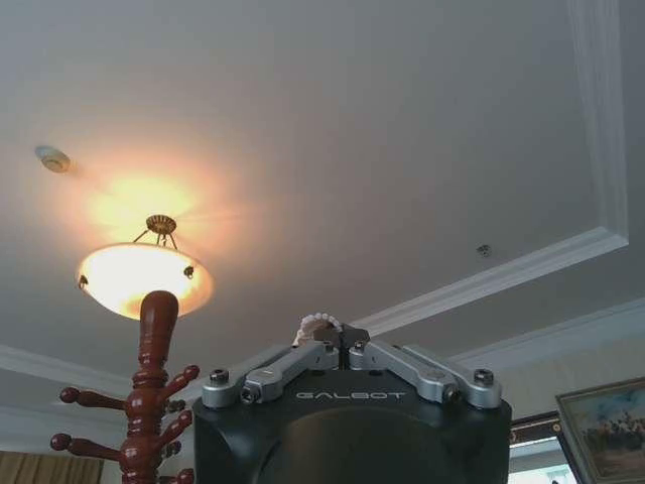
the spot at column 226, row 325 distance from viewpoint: 2.94 meters.
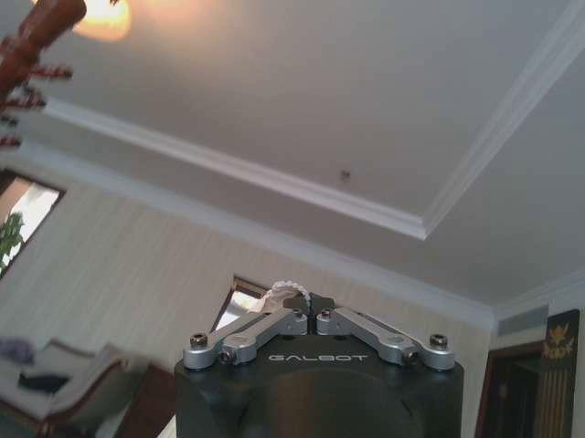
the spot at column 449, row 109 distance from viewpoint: 1.70 meters.
